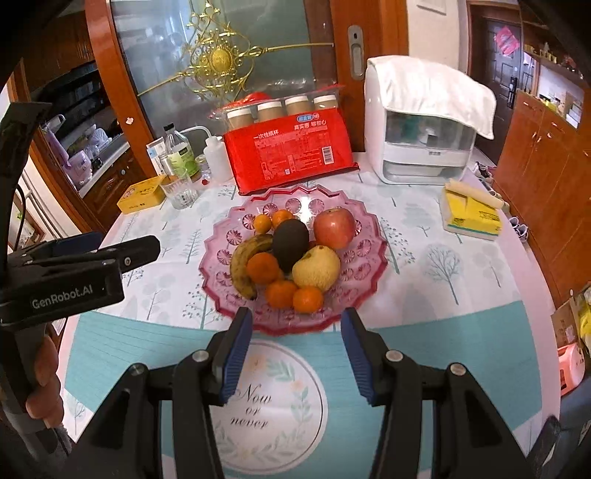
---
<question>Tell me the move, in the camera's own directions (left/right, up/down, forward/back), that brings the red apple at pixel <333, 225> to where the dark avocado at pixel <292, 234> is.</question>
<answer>6 cm left / 1 cm down / 2 cm forward</answer>
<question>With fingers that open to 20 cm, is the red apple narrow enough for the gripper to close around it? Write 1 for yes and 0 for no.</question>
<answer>1</answer>
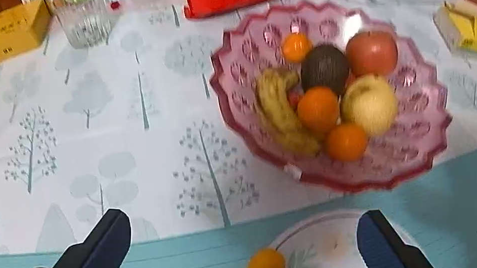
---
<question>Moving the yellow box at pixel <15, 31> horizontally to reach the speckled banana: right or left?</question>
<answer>right</answer>
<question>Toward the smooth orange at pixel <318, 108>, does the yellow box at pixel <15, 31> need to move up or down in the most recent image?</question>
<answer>down</answer>
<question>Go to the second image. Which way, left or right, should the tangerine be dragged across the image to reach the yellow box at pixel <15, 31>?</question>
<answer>left</answer>
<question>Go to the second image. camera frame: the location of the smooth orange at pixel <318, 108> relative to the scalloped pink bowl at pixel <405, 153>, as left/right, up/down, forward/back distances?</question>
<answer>10 cm left / 5 cm up / 0 cm back</answer>
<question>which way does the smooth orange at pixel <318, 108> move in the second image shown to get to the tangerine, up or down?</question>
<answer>up</answer>
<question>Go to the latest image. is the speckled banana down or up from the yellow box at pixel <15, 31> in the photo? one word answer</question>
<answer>down</answer>
